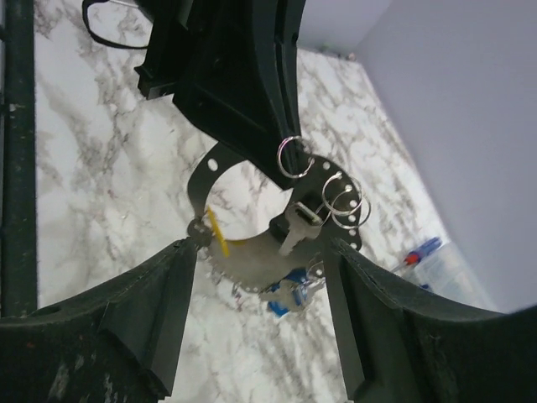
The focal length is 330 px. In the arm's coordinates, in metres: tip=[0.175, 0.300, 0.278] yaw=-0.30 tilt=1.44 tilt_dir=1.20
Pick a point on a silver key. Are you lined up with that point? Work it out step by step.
Silver key: pixel (298, 228)
Where the gripper would land if it went straight down: (147, 339)
Error right in the image ≈ 0.041 m
Error up in the image ≈ 0.033 m
Image right, in the arm's axes = (cos(yaw), sin(yaw)) = (cos(-0.30), sin(-0.30)) = (0.955, -0.296)
Image up, in the arm's axes = (-sin(yaw), cos(yaw)) = (0.296, 0.955)
Move = error right * image right + error up * image up = 0.041 * (0.955, -0.296) + 0.033 * (0.296, 0.955) = (0.049, 0.019) m
Target = tip + move = (0.175, 0.300) + (0.049, 0.019) = (0.224, 0.319) m
Distance to move = sqrt(0.049^2 + 0.019^2) = 0.053 m
Lined up (within 0.02 m)? 0.053 >= 0.02, so no
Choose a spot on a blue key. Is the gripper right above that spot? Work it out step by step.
Blue key: pixel (290, 299)
Where the gripper would land if it went straight down: (147, 339)
Error right in the image ≈ 0.075 m
Error up in the image ≈ 0.009 m
Image right, in the arm's axes = (cos(yaw), sin(yaw)) = (cos(-0.30), sin(-0.30)) = (0.955, -0.296)
Image up, in the arm's axes = (-sin(yaw), cos(yaw)) = (0.296, 0.955)
Move = error right * image right + error up * image up = 0.075 * (0.955, -0.296) + 0.009 * (0.296, 0.955) = (0.074, -0.014) m
Target = tip + move = (0.175, 0.300) + (0.074, -0.014) = (0.249, 0.286) m
Distance to move = sqrt(0.074^2 + (-0.014)^2) = 0.075 m
Lined up (within 0.02 m)? 0.075 >= 0.02, so no
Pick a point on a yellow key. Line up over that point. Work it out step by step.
Yellow key: pixel (216, 232)
Where the gripper would land if it went straight down: (147, 339)
Error right in the image ≈ 0.016 m
Error up in the image ≈ 0.061 m
Image right, in the arm's axes = (cos(yaw), sin(yaw)) = (cos(-0.30), sin(-0.30)) = (0.955, -0.296)
Image up, in the arm's axes = (-sin(yaw), cos(yaw)) = (0.296, 0.955)
Move = error right * image right + error up * image up = 0.016 * (0.955, -0.296) + 0.061 * (0.296, 0.955) = (0.033, 0.054) m
Target = tip + move = (0.175, 0.300) + (0.033, 0.054) = (0.208, 0.354) m
Distance to move = sqrt(0.033^2 + 0.054^2) = 0.063 m
Already lined up (within 0.02 m)? 0.063 >= 0.02, so no
